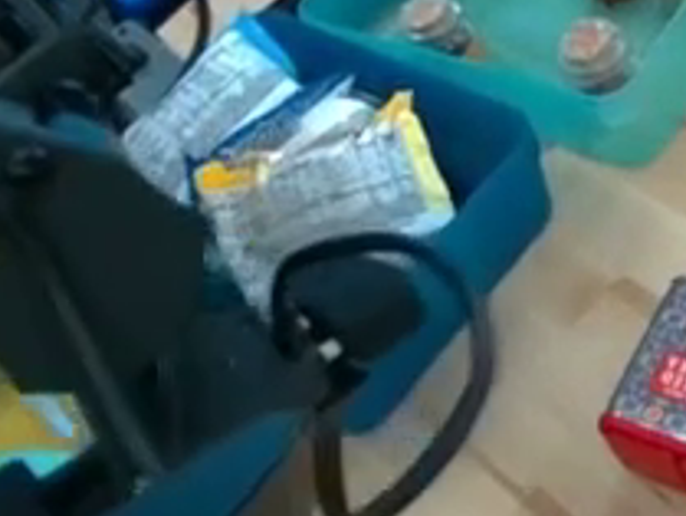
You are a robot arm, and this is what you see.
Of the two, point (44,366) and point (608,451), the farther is point (608,451).
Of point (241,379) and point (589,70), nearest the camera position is point (241,379).
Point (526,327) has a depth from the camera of twenty-one inches.
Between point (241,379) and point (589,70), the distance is twelve inches.
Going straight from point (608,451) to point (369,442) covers five inches.
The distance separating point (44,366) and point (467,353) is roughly twelve inches.
